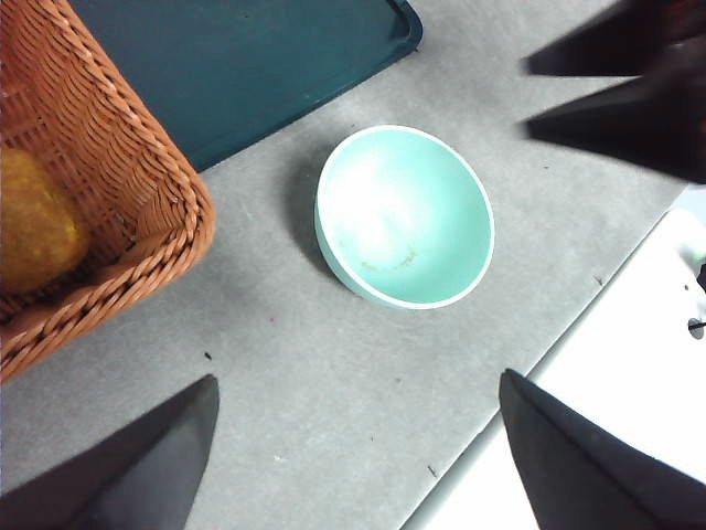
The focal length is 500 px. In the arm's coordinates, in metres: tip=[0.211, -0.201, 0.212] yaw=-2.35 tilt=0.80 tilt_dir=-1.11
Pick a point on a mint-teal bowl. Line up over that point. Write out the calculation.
Mint-teal bowl: pixel (403, 214)
Spot straight below the gripper: (259, 437)
Offset right in the image ~ 0.094 m
Offset up in the image ~ 0.158 m
Image right, in the arm's axes = (cos(yaw), sin(yaw)) = (cos(-2.35), sin(-2.35)) = (-0.703, -0.711)
Image up, in the arm's axes = (-sin(yaw), cos(yaw)) = (0.711, -0.703)
Move = offset right * image right + offset up * image up = 0.094 * (-0.703, -0.711) + 0.158 * (0.711, -0.703) = (0.046, -0.178) m
New position = tip + move = (0.211, -0.201) + (0.046, -0.178) = (0.257, -0.379) m
Distance to move = sqrt(0.046**2 + (-0.178)**2) = 0.184 m
Already lined up (within 0.02 m)? 0.184 >= 0.02, so no
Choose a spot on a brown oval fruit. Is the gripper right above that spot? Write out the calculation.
Brown oval fruit: pixel (32, 221)
Spot straight below the gripper: (259, 437)
Offset right in the image ~ -0.118 m
Offset up in the image ~ 0.088 m
Image right, in the arm's axes = (cos(yaw), sin(yaw)) = (cos(-2.35), sin(-2.35)) = (-0.703, -0.711)
Image up, in the arm's axes = (-sin(yaw), cos(yaw)) = (0.711, -0.703)
Move = offset right * image right + offset up * image up = -0.118 * (-0.703, -0.711) + 0.088 * (0.711, -0.703) = (0.146, 0.022) m
New position = tip + move = (0.211, -0.201) + (0.146, 0.022) = (0.357, -0.179) m
Distance to move = sqrt(0.146**2 + 0.022**2) = 0.148 m
Lined up (within 0.02 m)? 0.148 >= 0.02, so no
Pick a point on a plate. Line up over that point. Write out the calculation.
Plate: pixel (255, 66)
Spot straight below the gripper: (259, 437)
Offset right in the image ~ -0.023 m
Offset up in the image ~ 0.248 m
Image right, in the arm's axes = (cos(yaw), sin(yaw)) = (cos(-2.35), sin(-2.35)) = (-0.703, -0.711)
Image up, in the arm's axes = (-sin(yaw), cos(yaw)) = (0.711, -0.703)
Move = offset right * image right + offset up * image up = -0.023 * (-0.703, -0.711) + 0.248 * (0.711, -0.703) = (0.192, -0.158) m
New position = tip + move = (0.211, -0.201) + (0.192, -0.158) = (0.403, -0.359) m
Distance to move = sqrt(0.192**2 + (-0.158)**2) = 0.249 m
Already lined up (within 0.02 m)? 0.249 >= 0.02, so no
